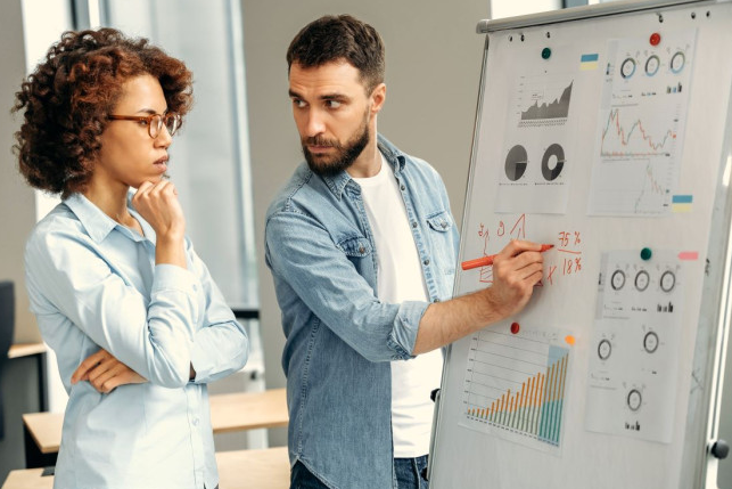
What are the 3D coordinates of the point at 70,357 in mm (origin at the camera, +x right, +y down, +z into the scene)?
(-581, 221, 1698)

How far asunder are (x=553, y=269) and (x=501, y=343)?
0.19 m

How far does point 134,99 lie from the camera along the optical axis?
1737 millimetres

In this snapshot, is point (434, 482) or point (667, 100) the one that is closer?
point (667, 100)

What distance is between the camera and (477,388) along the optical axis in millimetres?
1708

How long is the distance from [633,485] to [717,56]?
711mm

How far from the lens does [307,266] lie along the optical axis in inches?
67.4

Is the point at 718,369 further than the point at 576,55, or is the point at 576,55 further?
the point at 576,55

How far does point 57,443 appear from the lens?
2852 mm

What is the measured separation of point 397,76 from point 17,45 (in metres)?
2.49

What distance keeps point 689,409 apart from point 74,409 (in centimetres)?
111

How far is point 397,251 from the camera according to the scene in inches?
74.0

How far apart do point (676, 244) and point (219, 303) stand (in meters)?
1.01

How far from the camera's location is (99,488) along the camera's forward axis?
156 cm

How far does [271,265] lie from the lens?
1853mm

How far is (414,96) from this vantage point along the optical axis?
307 centimetres

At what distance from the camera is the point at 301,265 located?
172cm

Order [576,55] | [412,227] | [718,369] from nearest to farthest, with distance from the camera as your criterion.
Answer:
[718,369]
[576,55]
[412,227]

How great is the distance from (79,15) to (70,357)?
143 inches

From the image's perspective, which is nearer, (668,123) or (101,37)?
(668,123)

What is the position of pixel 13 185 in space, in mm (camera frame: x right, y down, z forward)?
(-1880, -315, 4609)

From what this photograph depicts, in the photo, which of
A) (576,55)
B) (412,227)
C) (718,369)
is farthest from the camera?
(412,227)

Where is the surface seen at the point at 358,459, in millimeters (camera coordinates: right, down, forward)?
(-16, 445, 1786)
